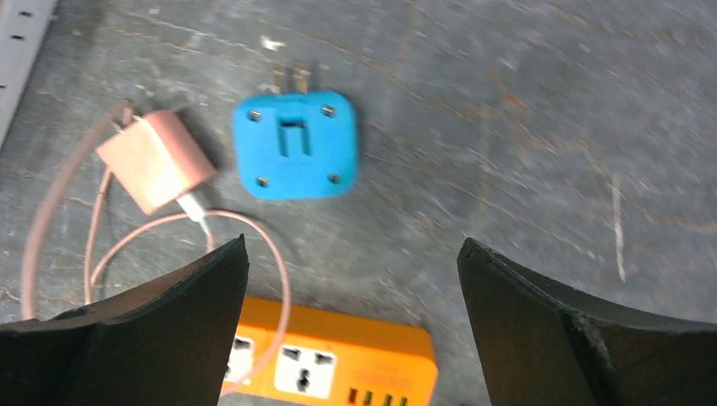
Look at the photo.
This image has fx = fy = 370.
### How much is the distance from the spot at pixel (574,112) to the spot at pixel (450,374)? Answer in cm.
roughly 18.7 centimeters

### From this vantage point, how far off is the spot at pixel (520,348)? Answer in cm.
roughly 9.3 centimeters

### Give the depth of the spot at pixel (114,61) relative to the camera. Answer in cm.
roughly 20.1 centimeters

### Which of the two, the spot at pixel (387,204) or the spot at pixel (450,374), is further from the camera?
the spot at pixel (450,374)

### Determine whether the spot at pixel (574,112) or the spot at pixel (456,302) is closer to the camera.
the spot at pixel (574,112)

### Please compute the straight-line distance between the spot at pixel (520,348) and the spot at pixel (387,204). Answer in cm.
roughly 13.5 centimeters

### i need the depth for the spot at pixel (327,145)
Answer in cm.
roughly 19.5 centimeters

